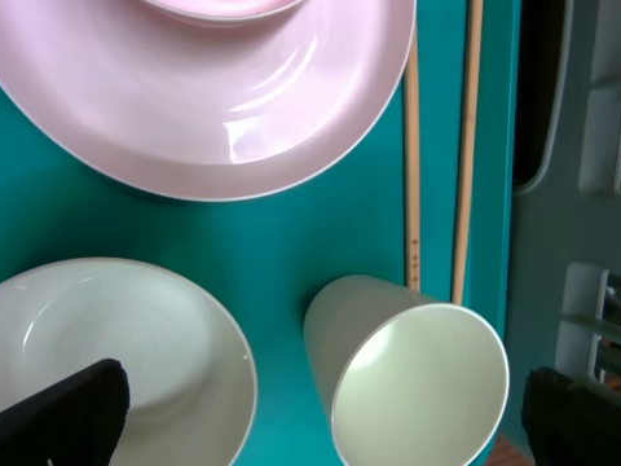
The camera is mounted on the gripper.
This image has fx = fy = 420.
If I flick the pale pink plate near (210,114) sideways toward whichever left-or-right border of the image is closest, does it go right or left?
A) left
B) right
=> A
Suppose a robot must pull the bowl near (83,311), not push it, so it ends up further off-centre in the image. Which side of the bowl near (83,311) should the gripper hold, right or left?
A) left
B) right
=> A
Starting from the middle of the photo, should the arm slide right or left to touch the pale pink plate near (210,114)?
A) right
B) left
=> B
